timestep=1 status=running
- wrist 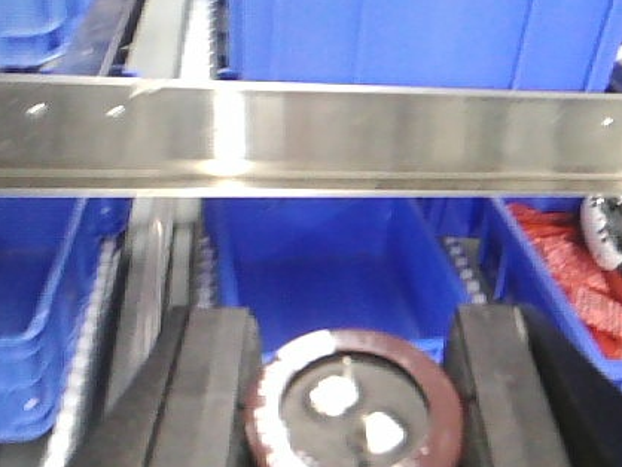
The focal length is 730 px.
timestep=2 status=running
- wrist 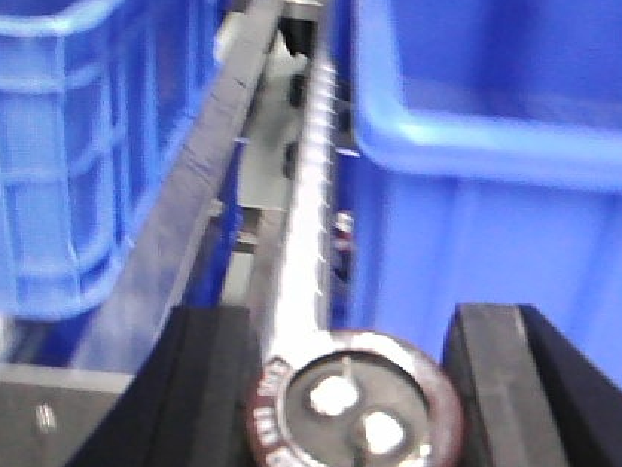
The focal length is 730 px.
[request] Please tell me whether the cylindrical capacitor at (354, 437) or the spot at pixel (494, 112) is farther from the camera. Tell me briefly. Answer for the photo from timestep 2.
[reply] Probably the spot at pixel (494, 112).
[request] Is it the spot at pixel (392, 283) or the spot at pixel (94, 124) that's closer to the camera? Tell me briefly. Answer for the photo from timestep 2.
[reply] Should be the spot at pixel (392, 283).
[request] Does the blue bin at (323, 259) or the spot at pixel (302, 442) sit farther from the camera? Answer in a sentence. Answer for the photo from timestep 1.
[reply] My answer is the blue bin at (323, 259).
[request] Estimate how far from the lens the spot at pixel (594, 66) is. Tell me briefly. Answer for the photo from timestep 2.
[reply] Somewhere near 0.688 metres.
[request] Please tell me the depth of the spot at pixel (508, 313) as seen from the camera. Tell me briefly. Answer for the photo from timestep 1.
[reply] 0.106 metres, roughly.
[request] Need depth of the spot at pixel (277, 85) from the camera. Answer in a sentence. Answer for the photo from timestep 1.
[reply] I'd estimate 0.554 metres.
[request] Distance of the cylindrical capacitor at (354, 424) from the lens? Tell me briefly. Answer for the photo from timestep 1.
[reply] Depth: 0.090 metres.
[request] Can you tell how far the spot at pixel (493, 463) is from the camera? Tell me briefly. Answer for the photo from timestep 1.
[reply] Looks like 0.082 metres.
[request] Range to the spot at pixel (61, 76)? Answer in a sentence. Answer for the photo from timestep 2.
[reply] I'd estimate 0.334 metres.
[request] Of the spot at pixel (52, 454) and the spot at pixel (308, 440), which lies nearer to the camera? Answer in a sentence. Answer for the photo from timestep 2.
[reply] The closer one is the spot at pixel (308, 440).
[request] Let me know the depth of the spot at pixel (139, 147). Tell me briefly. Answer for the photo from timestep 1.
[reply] About 0.579 metres from the camera.
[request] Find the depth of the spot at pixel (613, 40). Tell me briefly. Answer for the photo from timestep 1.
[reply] Looks like 0.640 metres.
